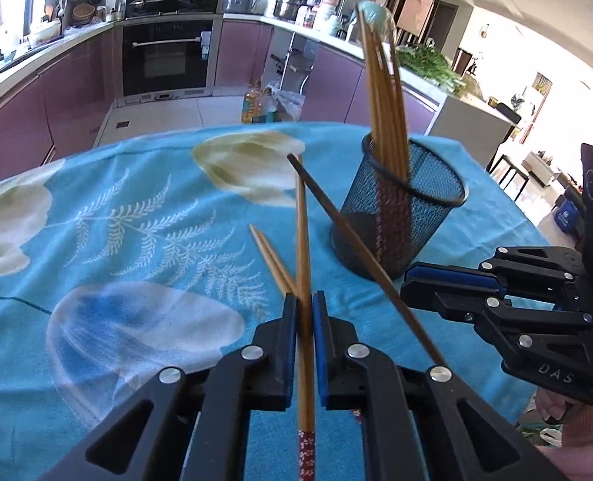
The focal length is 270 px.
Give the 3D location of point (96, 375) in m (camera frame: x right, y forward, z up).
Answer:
(-0.127, 0.118, -0.087)

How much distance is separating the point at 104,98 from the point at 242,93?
49.15 inches

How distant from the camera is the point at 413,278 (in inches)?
5.13

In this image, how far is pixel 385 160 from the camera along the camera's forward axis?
18.8 cm

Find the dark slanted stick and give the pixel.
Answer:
(355, 242)

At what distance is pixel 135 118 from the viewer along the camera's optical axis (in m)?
1.634

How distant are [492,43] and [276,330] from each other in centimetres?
565.1

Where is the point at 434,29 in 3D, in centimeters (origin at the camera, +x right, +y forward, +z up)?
(208.4, 269.8, 319.4)

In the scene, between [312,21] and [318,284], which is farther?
[312,21]

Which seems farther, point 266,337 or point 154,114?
point 154,114

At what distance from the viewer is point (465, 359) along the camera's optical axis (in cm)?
18.1

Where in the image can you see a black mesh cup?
[404, 208]

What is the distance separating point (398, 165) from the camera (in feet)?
0.641

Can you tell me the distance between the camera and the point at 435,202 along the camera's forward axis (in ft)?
0.489

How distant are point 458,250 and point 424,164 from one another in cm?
12.6

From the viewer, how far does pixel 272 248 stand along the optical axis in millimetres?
220

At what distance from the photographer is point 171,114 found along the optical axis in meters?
1.755

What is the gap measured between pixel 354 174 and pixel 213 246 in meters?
0.196
